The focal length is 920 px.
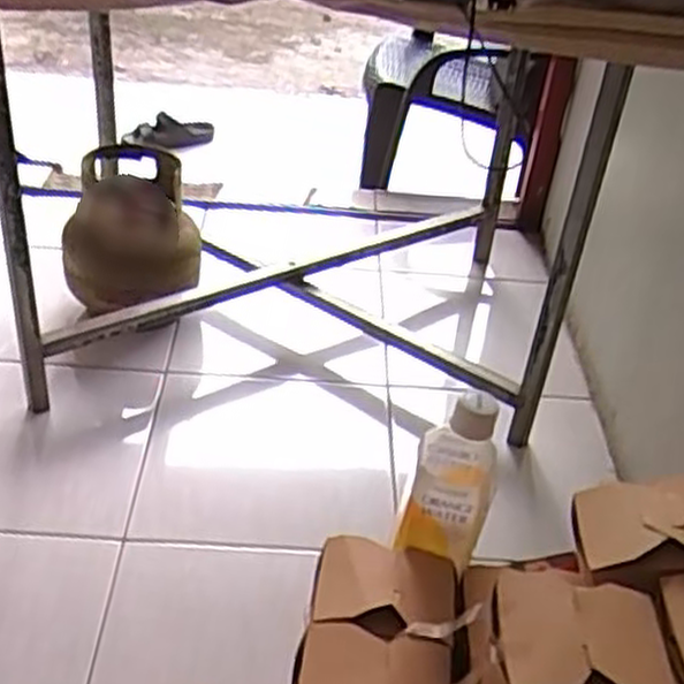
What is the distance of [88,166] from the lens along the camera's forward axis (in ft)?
5.920

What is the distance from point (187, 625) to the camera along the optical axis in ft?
4.322

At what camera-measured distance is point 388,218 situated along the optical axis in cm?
229.0

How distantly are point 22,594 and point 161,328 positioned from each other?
55.8 centimetres

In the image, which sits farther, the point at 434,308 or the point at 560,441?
the point at 434,308

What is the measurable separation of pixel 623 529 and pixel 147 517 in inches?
36.59

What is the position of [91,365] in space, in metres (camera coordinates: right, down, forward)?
(-0.468, 0.044, 1.712)

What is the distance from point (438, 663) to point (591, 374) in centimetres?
134.0

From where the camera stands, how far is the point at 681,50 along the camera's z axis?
41.53 inches

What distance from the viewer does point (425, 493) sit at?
0.664 m

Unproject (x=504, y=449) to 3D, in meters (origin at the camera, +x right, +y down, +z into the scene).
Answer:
(0.285, 0.189, 1.613)

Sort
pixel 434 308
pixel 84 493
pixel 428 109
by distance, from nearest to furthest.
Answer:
1. pixel 84 493
2. pixel 434 308
3. pixel 428 109

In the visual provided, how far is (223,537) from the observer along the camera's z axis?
1375mm

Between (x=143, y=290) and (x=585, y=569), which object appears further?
(x=143, y=290)

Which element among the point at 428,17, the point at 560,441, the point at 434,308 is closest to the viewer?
the point at 428,17

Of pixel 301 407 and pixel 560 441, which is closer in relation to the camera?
pixel 560 441

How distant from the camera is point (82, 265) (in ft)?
5.540

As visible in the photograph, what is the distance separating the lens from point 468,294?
6.719 feet

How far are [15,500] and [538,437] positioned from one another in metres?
0.886

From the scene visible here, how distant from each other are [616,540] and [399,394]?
1149 millimetres

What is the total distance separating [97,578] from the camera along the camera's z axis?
132.7 cm

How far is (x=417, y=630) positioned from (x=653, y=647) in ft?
0.489

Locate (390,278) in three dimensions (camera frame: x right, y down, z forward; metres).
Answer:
(0.114, -0.149, 2.154)
